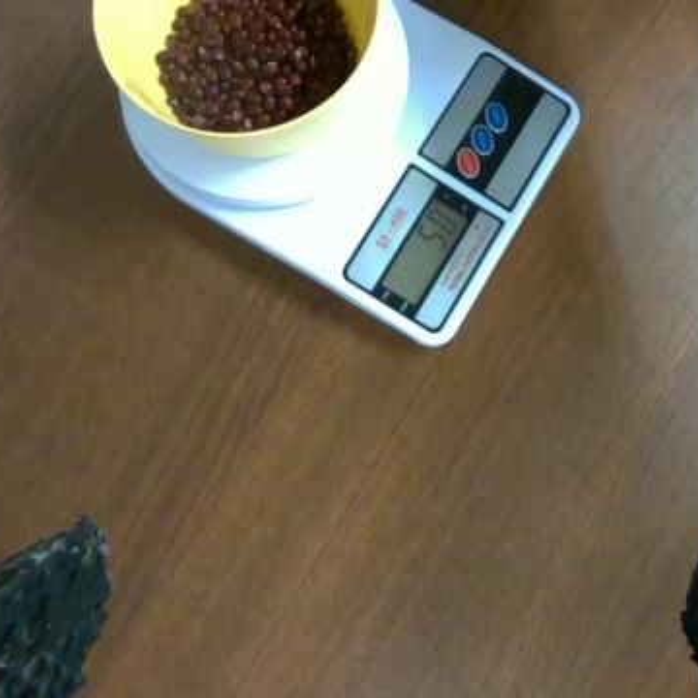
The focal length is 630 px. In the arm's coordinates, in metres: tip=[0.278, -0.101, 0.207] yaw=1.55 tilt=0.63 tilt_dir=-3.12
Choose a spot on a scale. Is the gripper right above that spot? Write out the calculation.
Scale: pixel (392, 214)
Where the gripper would land: (415, 496)
Error right in the image ≈ -0.013 m
Error up in the image ≈ 0.137 m
Image right, in the arm's axes = (cos(yaw), sin(yaw)) = (cos(1.55), sin(1.55)) = (0.021, 1.000)
Image up, in the arm's axes = (-sin(yaw), cos(yaw)) = (-1.000, 0.021)
Move = error right · image right + error up · image up = -0.013 · (0.021, 1.000) + 0.137 · (-1.000, 0.021) = (-0.137, -0.010) m
Goal = tip + move = (0.278, -0.101) + (-0.137, -0.010) = (0.141, -0.111) m
Length of the move = √((-0.137)² + (-0.010)²) = 0.137 m
Lined up (within 0.02 m)? 0.137 ≥ 0.02, so no
